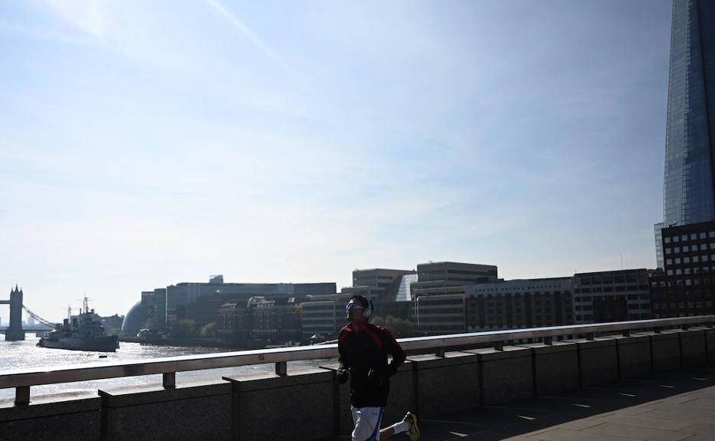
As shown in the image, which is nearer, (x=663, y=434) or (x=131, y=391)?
(x=131, y=391)

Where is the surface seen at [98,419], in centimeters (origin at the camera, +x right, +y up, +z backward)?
(-282, -218, -645)

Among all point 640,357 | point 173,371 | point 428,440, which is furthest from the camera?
point 640,357

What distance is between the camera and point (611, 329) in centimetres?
1497

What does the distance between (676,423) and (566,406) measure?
204 cm

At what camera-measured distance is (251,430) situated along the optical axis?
7.79 meters

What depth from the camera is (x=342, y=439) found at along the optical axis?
8636mm

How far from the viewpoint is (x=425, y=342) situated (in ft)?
33.1

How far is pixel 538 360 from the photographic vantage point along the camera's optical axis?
12464 millimetres

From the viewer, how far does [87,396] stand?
21.0ft

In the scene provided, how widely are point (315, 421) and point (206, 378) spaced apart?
1.64m

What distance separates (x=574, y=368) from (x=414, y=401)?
203 inches

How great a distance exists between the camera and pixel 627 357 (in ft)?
49.7

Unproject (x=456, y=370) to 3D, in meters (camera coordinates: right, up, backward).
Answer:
(1.74, -2.67, -10.79)

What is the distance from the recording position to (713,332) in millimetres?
19078

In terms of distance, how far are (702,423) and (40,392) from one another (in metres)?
28.0

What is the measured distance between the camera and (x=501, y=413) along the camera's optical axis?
34.6ft

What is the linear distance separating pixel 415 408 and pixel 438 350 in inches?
65.4

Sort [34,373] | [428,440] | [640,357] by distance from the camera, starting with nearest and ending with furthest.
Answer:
[34,373] < [428,440] < [640,357]

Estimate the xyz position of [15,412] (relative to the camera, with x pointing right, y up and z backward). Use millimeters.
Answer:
(-3411, -1922, -5858)

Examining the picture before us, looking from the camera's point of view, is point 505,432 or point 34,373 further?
point 505,432

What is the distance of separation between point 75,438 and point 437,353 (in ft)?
21.4

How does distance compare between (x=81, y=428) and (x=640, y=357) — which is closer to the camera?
(x=81, y=428)
